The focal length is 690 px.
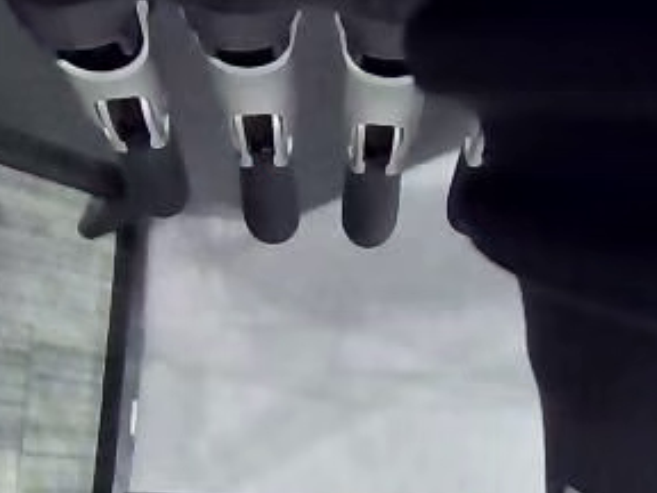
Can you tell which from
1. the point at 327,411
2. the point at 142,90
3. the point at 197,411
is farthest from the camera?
the point at 197,411

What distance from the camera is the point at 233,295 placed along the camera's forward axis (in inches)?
26.72

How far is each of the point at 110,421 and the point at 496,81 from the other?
27.34 inches

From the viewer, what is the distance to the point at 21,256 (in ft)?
2.186

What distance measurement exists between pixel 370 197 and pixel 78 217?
1.960 ft

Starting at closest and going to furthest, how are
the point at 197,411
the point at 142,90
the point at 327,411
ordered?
the point at 142,90 < the point at 327,411 < the point at 197,411

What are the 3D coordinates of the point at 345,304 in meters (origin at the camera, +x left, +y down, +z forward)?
(-0.014, 0.047, 0.561)

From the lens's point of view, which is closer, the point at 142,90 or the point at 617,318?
the point at 617,318

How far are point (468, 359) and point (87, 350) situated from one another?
1.324 ft

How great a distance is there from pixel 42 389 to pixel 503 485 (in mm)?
446

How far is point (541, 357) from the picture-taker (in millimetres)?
72

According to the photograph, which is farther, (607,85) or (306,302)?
(306,302)

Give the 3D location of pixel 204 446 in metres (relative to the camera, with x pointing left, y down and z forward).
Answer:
(0.121, 0.193, 0.666)

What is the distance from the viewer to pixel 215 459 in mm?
641

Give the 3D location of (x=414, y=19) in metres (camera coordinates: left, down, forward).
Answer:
(-0.008, -0.020, 0.063)

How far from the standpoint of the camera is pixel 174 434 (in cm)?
70.5

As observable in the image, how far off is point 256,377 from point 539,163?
23.28 inches

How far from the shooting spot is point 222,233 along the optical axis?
719 millimetres

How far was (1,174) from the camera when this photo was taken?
670 mm

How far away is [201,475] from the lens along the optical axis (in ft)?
2.149

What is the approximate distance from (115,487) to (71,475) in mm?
45

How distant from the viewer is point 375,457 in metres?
0.495

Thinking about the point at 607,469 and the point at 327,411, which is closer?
the point at 607,469
